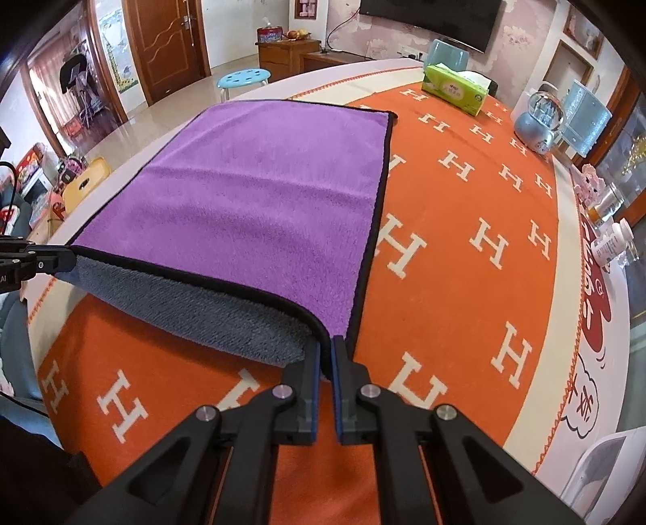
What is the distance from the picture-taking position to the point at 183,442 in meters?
0.050

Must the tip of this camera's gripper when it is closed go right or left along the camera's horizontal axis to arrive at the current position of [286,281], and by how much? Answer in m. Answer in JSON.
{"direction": "left", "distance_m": 0.027}

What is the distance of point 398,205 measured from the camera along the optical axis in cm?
22.0

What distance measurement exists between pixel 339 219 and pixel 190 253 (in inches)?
5.00

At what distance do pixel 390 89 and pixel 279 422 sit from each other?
520mm

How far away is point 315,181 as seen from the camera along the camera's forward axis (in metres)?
0.220

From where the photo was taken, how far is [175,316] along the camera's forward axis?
13.9 centimetres

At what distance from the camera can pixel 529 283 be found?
7.68 inches

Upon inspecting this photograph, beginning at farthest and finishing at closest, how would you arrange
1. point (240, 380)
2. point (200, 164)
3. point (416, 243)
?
1. point (200, 164)
2. point (416, 243)
3. point (240, 380)

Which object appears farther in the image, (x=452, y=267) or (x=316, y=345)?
(x=452, y=267)

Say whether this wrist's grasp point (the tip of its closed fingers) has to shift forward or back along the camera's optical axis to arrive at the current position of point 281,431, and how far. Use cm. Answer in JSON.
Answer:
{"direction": "back", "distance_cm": 6.7}

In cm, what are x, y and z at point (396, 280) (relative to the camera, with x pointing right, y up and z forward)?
(5.6, -0.3, 18.6)

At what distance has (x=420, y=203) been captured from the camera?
22.4 cm

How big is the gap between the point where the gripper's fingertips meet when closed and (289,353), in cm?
2.1

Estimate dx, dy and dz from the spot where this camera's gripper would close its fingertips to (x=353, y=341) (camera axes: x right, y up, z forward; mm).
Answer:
(18, -6, 30)

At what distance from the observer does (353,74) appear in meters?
0.386

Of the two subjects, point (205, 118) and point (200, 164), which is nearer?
point (200, 164)

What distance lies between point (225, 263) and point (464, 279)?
199 millimetres

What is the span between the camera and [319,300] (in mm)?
171

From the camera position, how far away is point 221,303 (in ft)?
0.451

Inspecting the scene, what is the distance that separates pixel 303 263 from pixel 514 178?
1.158 ft

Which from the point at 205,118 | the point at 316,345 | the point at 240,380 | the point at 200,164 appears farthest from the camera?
the point at 205,118

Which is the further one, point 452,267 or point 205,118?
point 205,118

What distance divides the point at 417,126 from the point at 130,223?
0.390 m

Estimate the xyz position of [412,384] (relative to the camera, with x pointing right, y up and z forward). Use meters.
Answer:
(0.061, -0.075, 0.152)

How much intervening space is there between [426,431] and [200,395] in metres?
0.144

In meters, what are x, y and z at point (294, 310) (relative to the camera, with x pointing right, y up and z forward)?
(-0.015, -0.017, 0.125)
